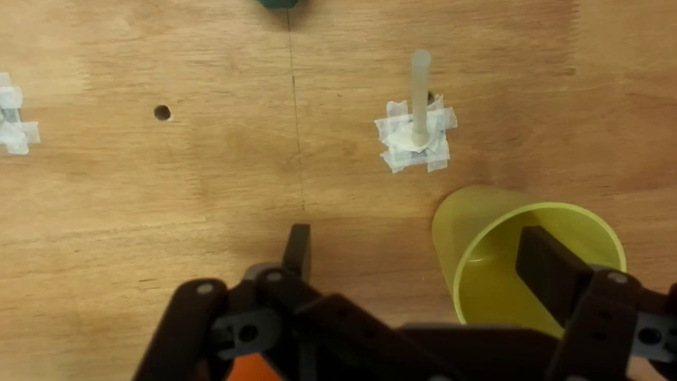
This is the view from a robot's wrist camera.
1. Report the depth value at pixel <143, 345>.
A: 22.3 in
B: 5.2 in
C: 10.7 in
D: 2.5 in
C
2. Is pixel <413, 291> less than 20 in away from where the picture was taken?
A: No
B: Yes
B
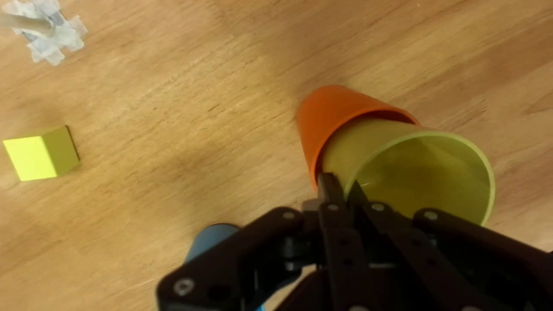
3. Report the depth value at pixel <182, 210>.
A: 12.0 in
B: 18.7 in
A
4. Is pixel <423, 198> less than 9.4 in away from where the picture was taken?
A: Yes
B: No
A
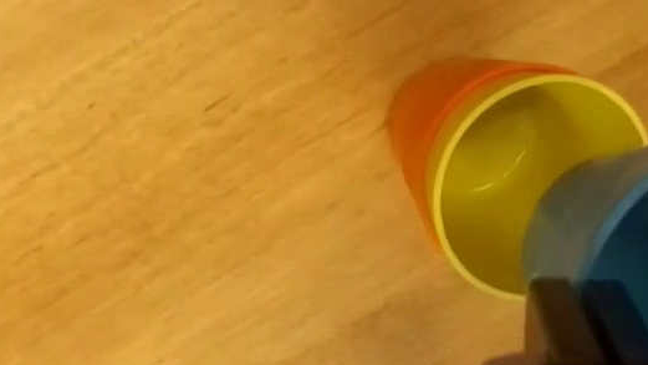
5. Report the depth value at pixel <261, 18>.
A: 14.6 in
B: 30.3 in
A
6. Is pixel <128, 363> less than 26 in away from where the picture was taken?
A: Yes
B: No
A
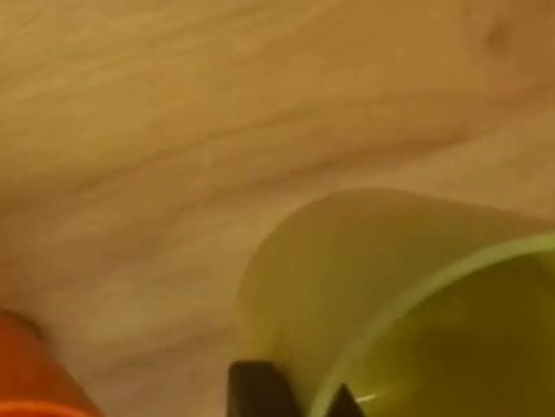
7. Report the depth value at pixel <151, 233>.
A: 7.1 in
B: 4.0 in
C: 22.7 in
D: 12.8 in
D
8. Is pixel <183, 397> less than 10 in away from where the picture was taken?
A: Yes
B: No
B
